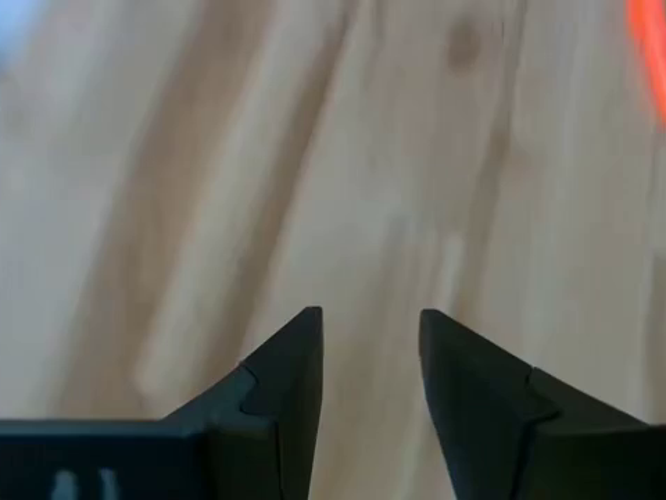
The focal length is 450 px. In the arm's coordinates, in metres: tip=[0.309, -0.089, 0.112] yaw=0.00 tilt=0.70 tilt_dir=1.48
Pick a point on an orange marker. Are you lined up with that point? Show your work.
Orange marker: at (665, 78)
Going straight down, the gripper lands at: (344, 373)
Gap right in the picture ≈ 0.175 m
Gap up in the picture ≈ 0.154 m
Picture right, in the arm's axes = (cos(yaw), sin(yaw)) = (cos(0.00), sin(0.00)) = (1.000, 0.000)
Picture up, in the arm's axes = (-sin(yaw), cos(yaw)) = (0.000, 1.000)
Move = gap right · picture right + gap up · picture up = 0.175 · (1.000, 0.000) + 0.154 · (0.000, 1.000) = (0.175, 0.154) m
Goal = tip + move = (0.309, -0.089) + (0.175, 0.154) = (0.484, 0.065) m
Distance to move = √(0.175² + 0.154²) = 0.233 m
Lined up (within 0.02 m)? 0.233 ≥ 0.02, so no
